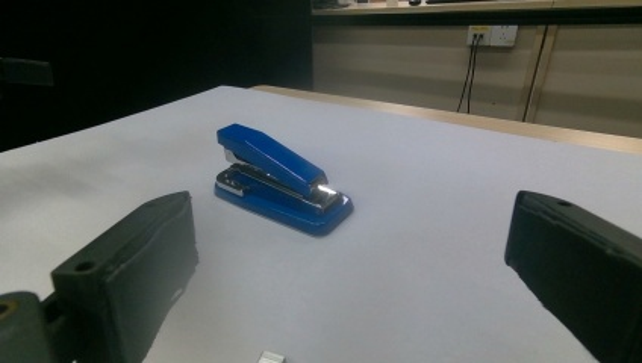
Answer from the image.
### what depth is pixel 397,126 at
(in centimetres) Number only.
42.8

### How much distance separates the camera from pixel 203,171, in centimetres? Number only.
36.2

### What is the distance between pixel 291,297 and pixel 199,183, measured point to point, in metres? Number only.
0.185

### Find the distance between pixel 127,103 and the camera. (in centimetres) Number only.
84.9

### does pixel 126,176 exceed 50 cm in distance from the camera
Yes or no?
no

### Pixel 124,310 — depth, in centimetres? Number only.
6.0

